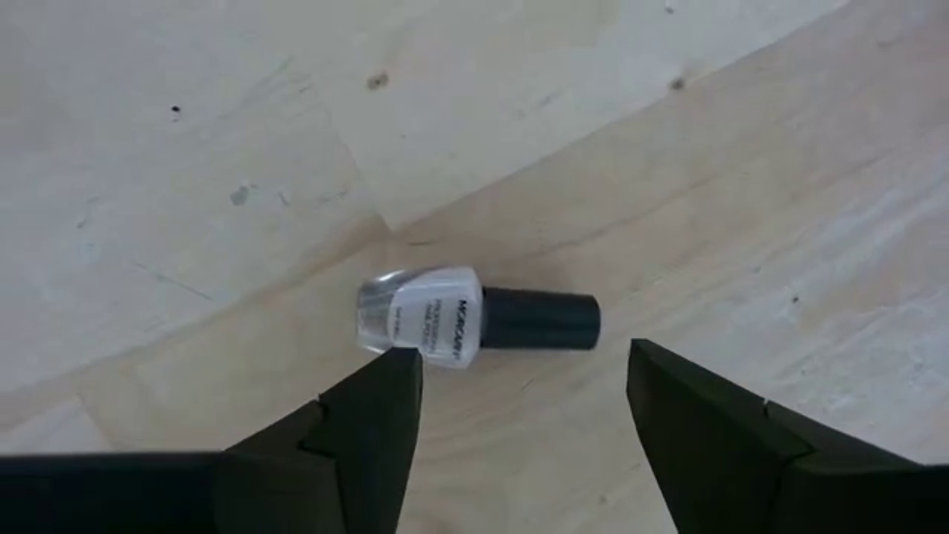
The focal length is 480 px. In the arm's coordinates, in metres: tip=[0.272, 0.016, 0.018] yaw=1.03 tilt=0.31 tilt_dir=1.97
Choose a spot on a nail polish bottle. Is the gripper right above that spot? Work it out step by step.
Nail polish bottle: at (423, 315)
Where the gripper would land: (507, 341)
Offset right in the picture: about -0.021 m
Offset up in the picture: about 0.007 m
Picture right, in the arm's axes = (cos(yaw), sin(yaw)) = (cos(1.03), sin(1.03)) = (0.515, 0.857)
Picture up, in the arm's axes = (-sin(yaw), cos(yaw)) = (-0.857, 0.515)
Move = offset right * picture right + offset up * picture up = -0.021 * (0.515, 0.857) + 0.007 * (-0.857, 0.515) = (-0.017, -0.014) m
Goal = tip + move = (0.272, 0.016) + (-0.017, -0.014) = (0.255, 0.002) m
Distance to move = sqrt((-0.017)^2 + (-0.014)^2) = 0.022 m
Lined up (within 0.02 m)? 0.022 >= 0.02, so no
